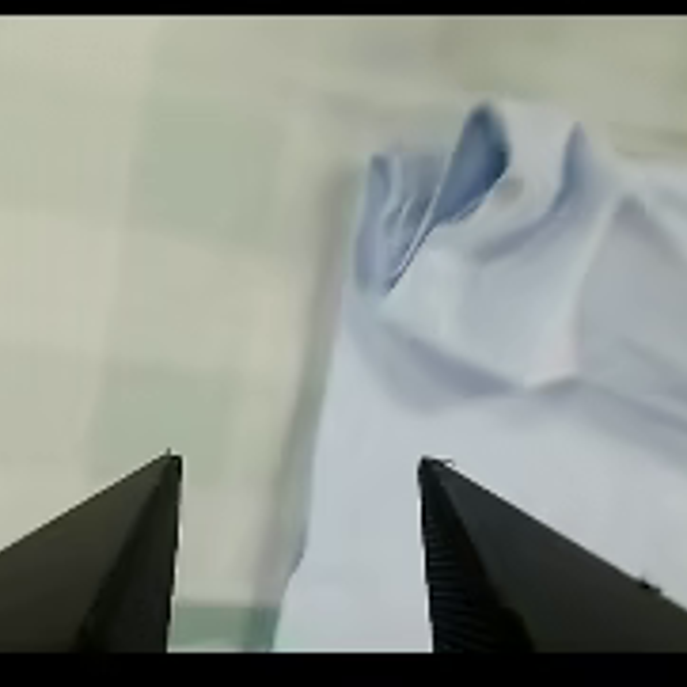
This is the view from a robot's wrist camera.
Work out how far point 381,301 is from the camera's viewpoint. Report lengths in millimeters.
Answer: 276 millimeters
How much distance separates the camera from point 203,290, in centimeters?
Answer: 26.0 centimeters
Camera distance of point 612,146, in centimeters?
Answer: 28.7 centimeters
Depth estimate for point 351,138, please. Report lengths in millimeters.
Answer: 263 millimeters
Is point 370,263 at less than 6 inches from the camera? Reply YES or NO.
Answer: NO
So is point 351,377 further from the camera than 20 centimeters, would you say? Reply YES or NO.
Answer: YES
